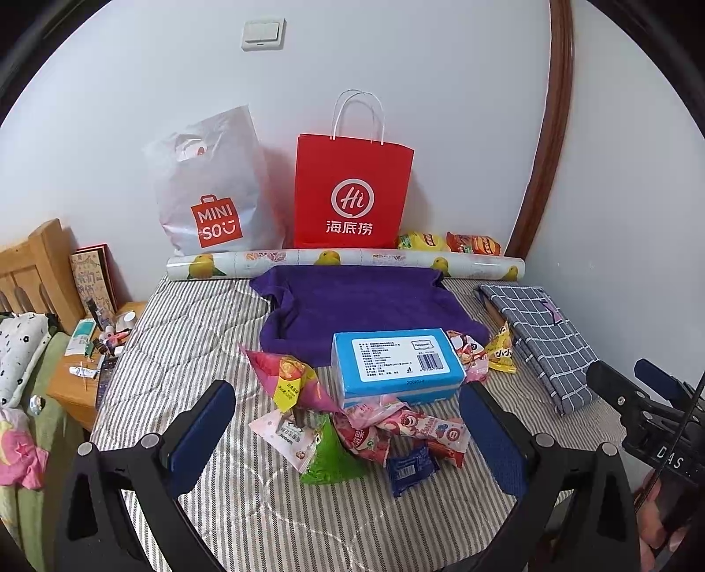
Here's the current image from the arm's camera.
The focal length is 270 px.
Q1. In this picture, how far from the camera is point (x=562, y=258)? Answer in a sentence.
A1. Point (x=562, y=258) sits about 60.9 cm away.

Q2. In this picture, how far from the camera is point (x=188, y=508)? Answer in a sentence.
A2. Point (x=188, y=508) sits about 18.6 cm away.

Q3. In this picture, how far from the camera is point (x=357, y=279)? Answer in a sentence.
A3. Point (x=357, y=279) sits about 53.4 cm away.

